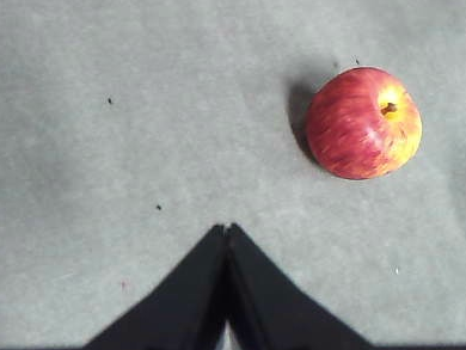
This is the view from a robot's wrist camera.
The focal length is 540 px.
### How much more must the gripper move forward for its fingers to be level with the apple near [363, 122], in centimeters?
22.8

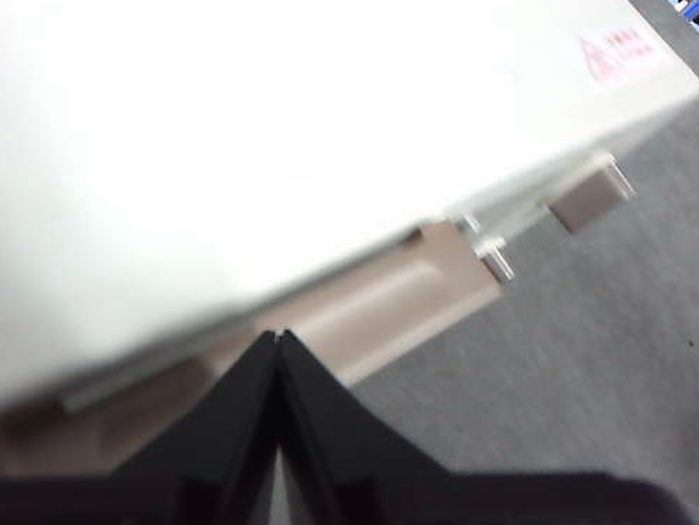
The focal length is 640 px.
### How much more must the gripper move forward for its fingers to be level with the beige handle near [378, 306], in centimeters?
4.9

